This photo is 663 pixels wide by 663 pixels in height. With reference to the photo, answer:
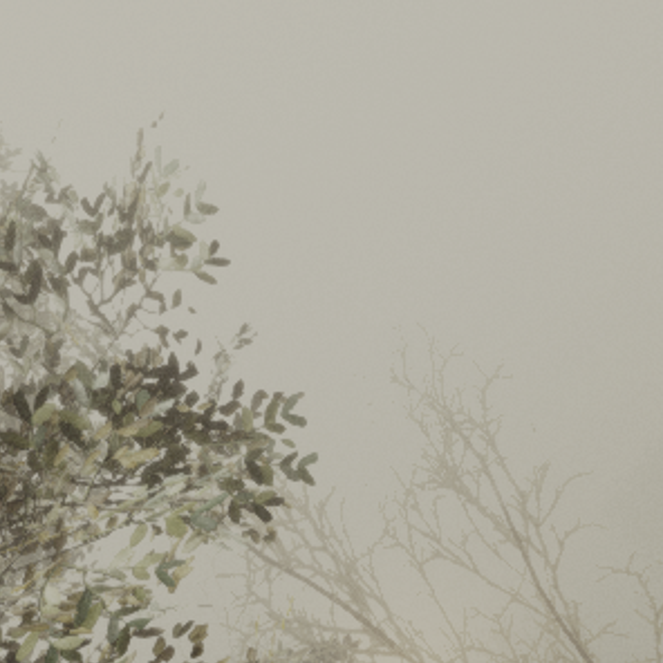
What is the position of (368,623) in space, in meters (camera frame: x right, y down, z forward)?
(0.51, 4.05, 9.80)

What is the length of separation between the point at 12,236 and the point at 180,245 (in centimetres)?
82

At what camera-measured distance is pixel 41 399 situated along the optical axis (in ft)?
11.2

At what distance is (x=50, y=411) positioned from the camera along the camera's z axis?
3.43 metres

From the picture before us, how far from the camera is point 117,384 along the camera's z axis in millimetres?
3704

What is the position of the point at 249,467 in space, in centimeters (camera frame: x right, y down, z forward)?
(-48, 81, 421)

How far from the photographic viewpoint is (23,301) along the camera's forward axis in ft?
12.0

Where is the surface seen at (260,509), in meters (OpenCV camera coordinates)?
(-0.41, 1.05, 4.16)

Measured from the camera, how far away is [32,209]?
4.92 metres

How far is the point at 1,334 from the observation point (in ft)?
11.9

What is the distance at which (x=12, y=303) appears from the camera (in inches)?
330

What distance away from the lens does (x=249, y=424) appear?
4.26m
